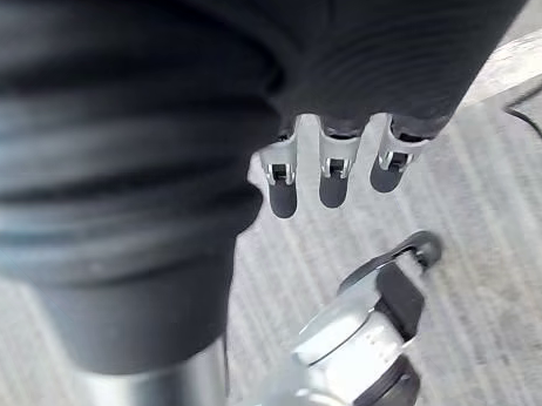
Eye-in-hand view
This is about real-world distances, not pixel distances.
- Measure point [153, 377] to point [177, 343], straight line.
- ~0.9 cm
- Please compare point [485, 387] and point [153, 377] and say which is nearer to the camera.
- point [153, 377]
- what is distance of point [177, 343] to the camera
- ~6.1 cm
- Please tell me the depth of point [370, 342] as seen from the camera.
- ~24.4 cm
